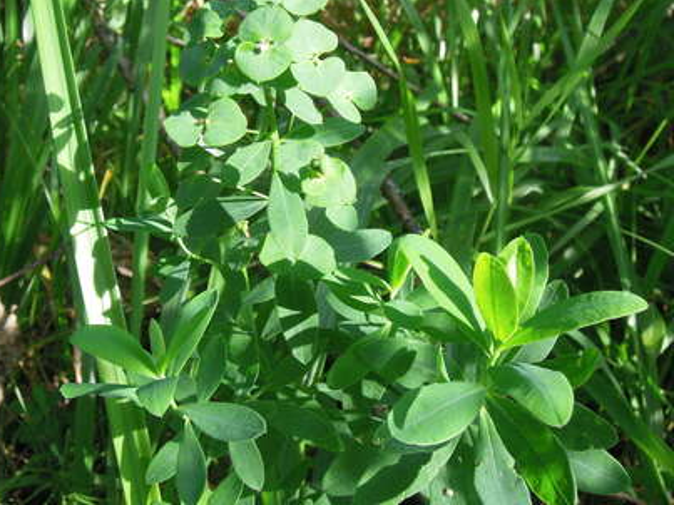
(1) Quick one: depth of the green leaf at (577,315)?
Solution: 0.622 m
